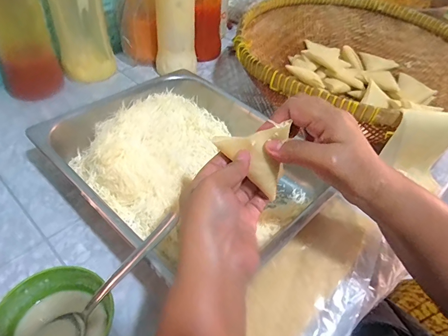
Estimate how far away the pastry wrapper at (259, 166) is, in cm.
31.4
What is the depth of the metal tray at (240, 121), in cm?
44.7
